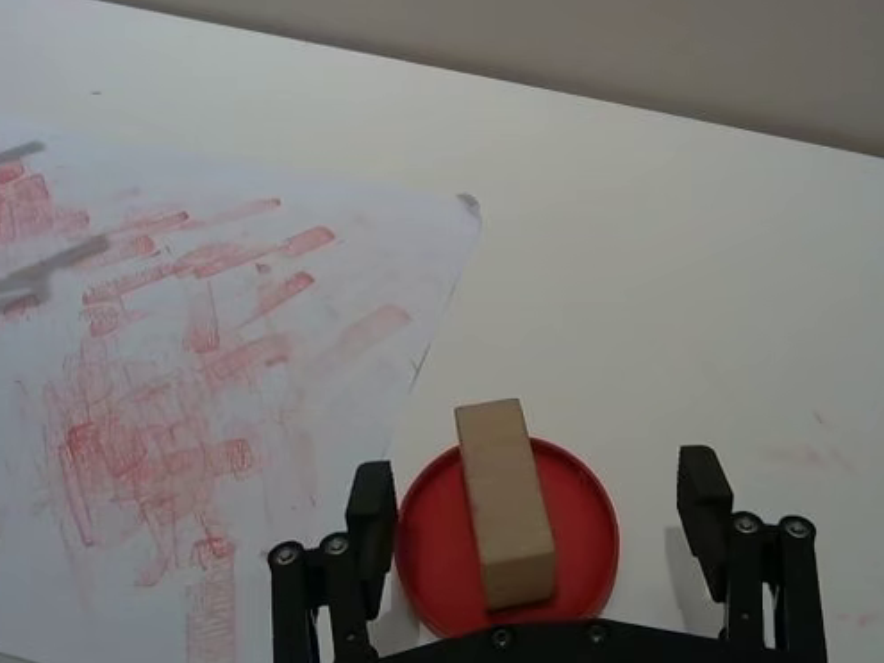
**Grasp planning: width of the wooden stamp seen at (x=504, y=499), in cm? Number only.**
1.8

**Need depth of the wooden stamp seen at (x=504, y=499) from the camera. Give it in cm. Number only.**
17.8

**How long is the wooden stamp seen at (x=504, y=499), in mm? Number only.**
53

